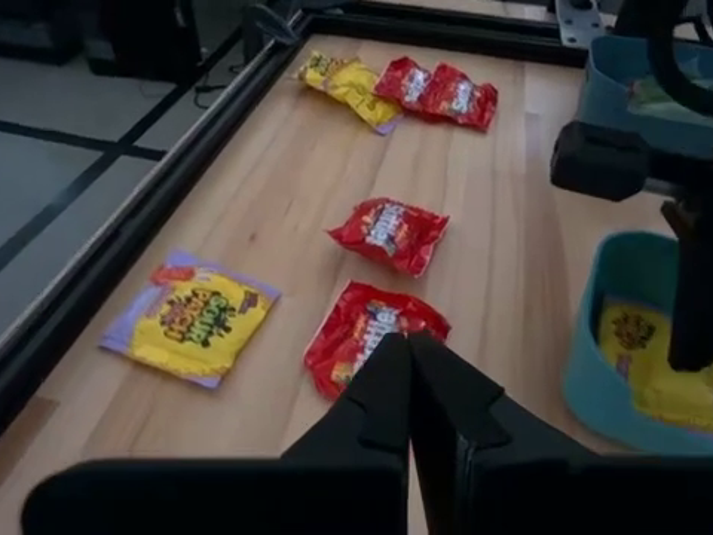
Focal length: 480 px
Operator: Which is closer to the camera if you compare the red packets at pixel (388, 235) and point (107, 452)? Reply in plain English.
Robot: Point (107, 452) is nearer.
Operator: Who is nearer to the camera, point (141, 153) or point (0, 34)? Reply in plain English.
Robot: The nearer one is point (141, 153).
Operator: Under 50 cm from the camera, point (505, 376)?
Robot: Yes.
Operator: Can you see whether point (400, 342) or point (6, 401) is farther from the camera? Reply in plain English.
Robot: point (6, 401)
Operator: Estimate the distance between the camera and point (364, 326). Reply in plain English.
Robot: 26.7 cm, roughly.
